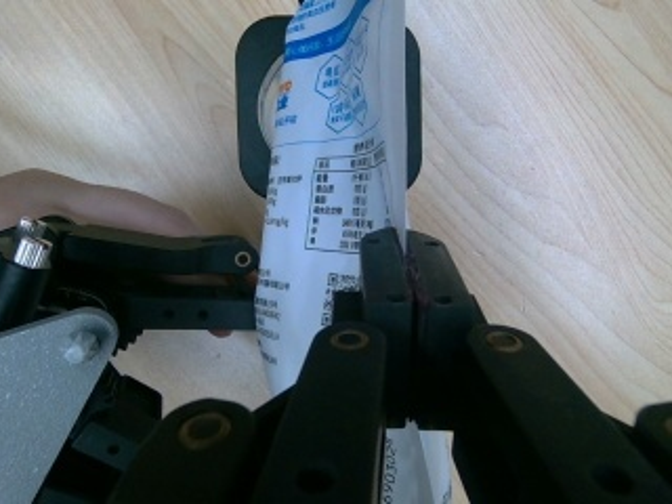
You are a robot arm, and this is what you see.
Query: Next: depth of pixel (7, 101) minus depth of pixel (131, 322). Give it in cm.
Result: 12.5 centimetres
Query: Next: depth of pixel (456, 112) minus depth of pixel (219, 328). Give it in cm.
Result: 11.2 centimetres
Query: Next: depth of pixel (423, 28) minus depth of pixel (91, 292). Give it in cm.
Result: 12.5 centimetres
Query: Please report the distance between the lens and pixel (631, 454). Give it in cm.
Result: 4.8 centimetres
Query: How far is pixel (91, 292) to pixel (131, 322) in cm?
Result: 1.4 centimetres
